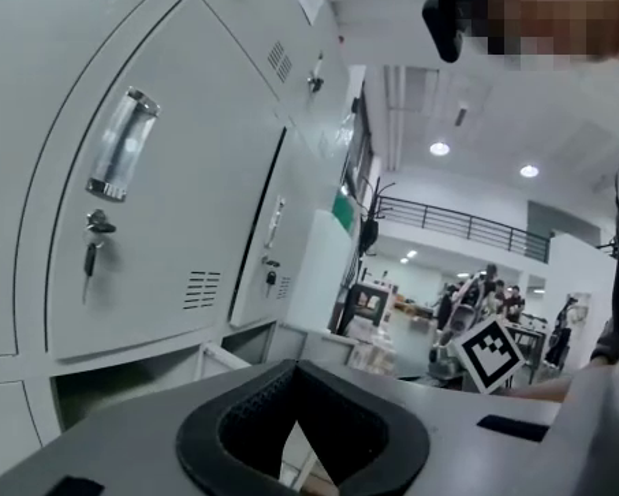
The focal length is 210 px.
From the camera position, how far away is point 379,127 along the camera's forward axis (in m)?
4.70

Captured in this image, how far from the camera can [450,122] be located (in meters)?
3.91

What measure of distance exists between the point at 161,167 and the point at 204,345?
0.30 m

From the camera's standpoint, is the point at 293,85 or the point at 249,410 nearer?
the point at 249,410

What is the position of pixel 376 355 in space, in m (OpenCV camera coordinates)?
(0.465, 0.729, 1.278)

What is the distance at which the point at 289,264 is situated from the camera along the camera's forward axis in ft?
1.81

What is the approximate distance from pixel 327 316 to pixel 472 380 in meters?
0.86

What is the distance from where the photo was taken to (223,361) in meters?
0.31

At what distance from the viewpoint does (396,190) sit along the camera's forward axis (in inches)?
232.94

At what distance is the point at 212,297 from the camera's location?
31.8 centimetres

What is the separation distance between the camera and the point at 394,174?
6.02 meters

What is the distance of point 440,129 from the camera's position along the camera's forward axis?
4226 mm

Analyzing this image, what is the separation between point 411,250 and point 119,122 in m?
6.02

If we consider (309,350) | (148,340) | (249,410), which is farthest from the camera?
(309,350)

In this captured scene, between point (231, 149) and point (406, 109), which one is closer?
point (231, 149)

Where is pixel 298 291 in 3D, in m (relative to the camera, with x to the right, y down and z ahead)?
(-0.034, 0.140, 0.648)

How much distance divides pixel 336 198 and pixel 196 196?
53.02 inches

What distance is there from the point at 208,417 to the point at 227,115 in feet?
1.09

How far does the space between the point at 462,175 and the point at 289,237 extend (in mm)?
6804

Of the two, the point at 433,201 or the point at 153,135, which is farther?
the point at 433,201

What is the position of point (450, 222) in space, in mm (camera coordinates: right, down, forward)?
(3948, -761, 5261)

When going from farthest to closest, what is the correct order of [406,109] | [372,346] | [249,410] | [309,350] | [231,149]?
1. [406,109]
2. [372,346]
3. [309,350]
4. [231,149]
5. [249,410]

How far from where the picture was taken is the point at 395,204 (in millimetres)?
5941
